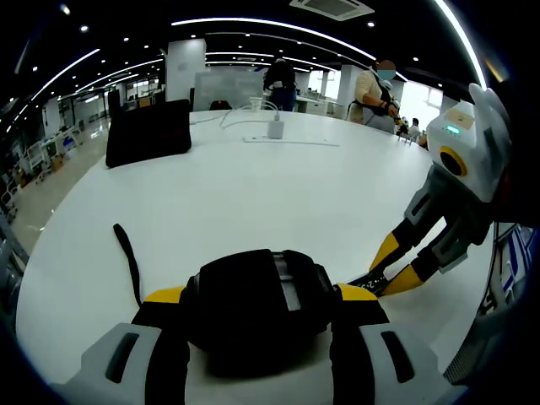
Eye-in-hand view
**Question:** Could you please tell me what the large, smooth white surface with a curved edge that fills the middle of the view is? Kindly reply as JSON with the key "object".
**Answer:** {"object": "table"}

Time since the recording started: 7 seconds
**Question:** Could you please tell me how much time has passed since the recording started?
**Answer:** 7 seconds have passed since the recording started.

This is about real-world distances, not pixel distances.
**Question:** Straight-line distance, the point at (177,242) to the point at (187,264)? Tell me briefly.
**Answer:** 34 millimeters or so.

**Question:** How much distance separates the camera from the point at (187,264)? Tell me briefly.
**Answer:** It's 166 millimeters away.

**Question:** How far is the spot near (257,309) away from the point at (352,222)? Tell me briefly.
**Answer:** Roughly 216 millimeters.

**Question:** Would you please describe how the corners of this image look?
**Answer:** The corners are darkened by the round edge of a wide-angle, fisheye-like view.

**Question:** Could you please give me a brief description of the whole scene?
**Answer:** A gripper with grey, black and yellow fingers holds a black object over a white table, while another similar gripper is at the right. A dark item and a small white device with cables sit further back on the table. Behind it is a large office-like room with a dark ceiling, bright strip lights and a few people.

